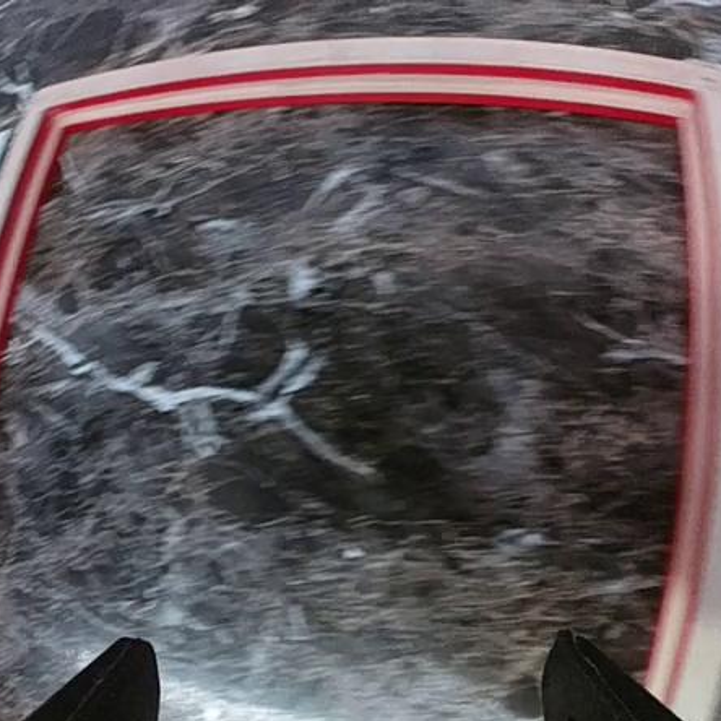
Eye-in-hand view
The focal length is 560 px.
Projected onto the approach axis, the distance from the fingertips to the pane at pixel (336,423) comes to 4.2 inches.
